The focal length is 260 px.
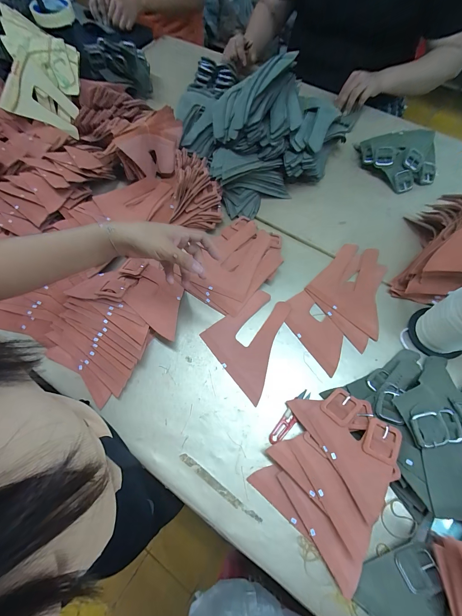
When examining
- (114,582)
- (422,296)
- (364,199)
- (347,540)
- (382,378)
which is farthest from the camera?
(114,582)

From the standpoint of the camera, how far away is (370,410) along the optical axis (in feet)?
1.32

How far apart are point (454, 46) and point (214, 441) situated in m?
1.06

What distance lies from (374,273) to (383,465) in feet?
1.16

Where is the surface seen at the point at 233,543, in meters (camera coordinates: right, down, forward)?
(0.004, 0.337, 0.358)

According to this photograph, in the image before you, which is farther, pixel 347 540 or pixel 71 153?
pixel 71 153

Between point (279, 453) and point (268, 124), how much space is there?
0.63m

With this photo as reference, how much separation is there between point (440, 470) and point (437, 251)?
0.34 metres

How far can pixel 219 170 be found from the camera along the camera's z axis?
57.1 cm

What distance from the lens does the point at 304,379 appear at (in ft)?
1.48

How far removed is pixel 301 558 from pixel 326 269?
481 mm

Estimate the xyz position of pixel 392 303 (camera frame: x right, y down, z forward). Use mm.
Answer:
(314, -7, 509)

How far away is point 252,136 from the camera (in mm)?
546

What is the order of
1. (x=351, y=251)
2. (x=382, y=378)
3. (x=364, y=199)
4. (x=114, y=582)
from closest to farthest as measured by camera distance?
(x=382, y=378) → (x=351, y=251) → (x=364, y=199) → (x=114, y=582)

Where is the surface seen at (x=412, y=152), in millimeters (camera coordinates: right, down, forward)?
(412, -351, 609)

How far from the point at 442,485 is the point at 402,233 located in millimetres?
499

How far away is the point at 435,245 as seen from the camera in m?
0.46

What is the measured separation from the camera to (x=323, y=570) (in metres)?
0.34

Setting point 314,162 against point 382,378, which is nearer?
point 382,378

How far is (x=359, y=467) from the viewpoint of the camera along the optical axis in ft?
1.18

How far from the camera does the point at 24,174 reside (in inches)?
23.68

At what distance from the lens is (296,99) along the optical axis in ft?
1.86

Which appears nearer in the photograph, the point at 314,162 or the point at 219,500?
the point at 219,500
